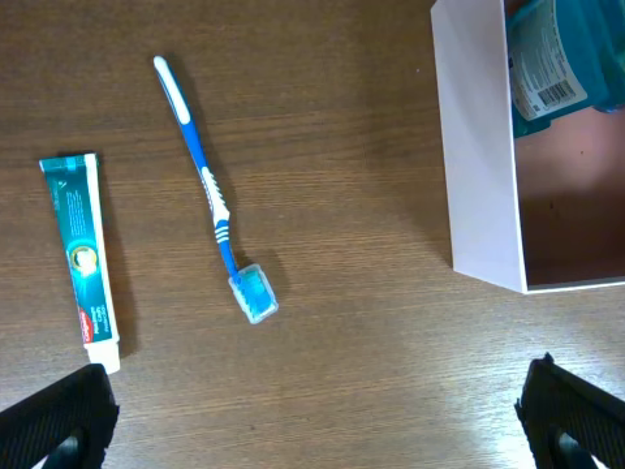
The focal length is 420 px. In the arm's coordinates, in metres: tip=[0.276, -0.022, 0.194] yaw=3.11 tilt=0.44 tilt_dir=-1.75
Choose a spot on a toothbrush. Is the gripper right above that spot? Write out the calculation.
Toothbrush: pixel (249, 284)
Spot straight below the gripper: (298, 277)
Error right in the picture: about -0.034 m
Error up in the picture: about -0.004 m
Picture right, in the arm's axes = (cos(yaw), sin(yaw)) = (cos(3.11), sin(3.11)) = (-1.000, 0.032)
Picture up, in the arm's axes = (-sin(yaw), cos(yaw)) = (-0.032, -1.000)
Move = error right * picture right + error up * picture up = -0.034 * (-1.000, 0.032) + (-0.004) * (-0.032, -1.000) = (0.034, 0.003) m
Target = tip + move = (0.276, -0.022) + (0.034, 0.003) = (0.310, -0.019) m
Length of the move = sqrt(0.034^2 + 0.003^2) = 0.034 m
Lined up (within 0.02 m)? 0.034 >= 0.02, so no
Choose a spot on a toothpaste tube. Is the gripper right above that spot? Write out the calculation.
Toothpaste tube: pixel (69, 171)
Spot straight below the gripper: (298, 277)
Error right in the picture: about -0.151 m
Error up in the picture: about 0.070 m
Picture right, in the arm's axes = (cos(yaw), sin(yaw)) = (cos(3.11), sin(3.11)) = (-1.000, 0.032)
Picture up, in the arm's axes = (-sin(yaw), cos(yaw)) = (-0.032, -1.000)
Move = error right * picture right + error up * picture up = -0.151 * (-1.000, 0.032) + 0.070 * (-0.032, -1.000) = (0.149, -0.075) m
Target = tip + move = (0.276, -0.022) + (0.149, -0.075) = (0.425, -0.097) m
Length of the move = sqrt(0.149^2 + (-0.075)^2) = 0.167 m
Lined up (within 0.02 m)? 0.167 >= 0.02, so no
